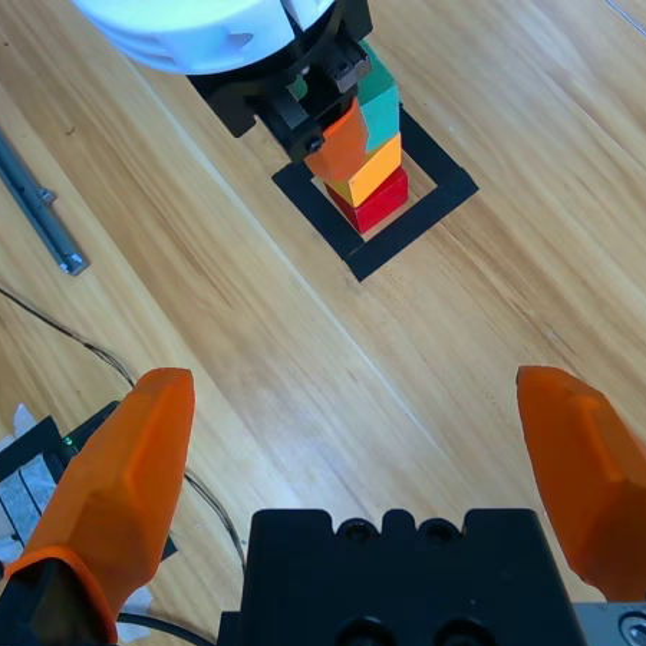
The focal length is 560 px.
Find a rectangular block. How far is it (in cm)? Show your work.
Position in the image: (384, 161)
Edge pixels: (339, 195), (401, 155)
Apparent span = √((401 - 339)² + (195 - 155)²) = 74 px
Actual span ≈ 4.2 cm
Depth = focal length · actual span / apparent span = 560 · 4.2 / 74 = 31.8 cm
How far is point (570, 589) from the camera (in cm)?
32.3
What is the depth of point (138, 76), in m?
0.429
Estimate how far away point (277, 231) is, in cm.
39.3
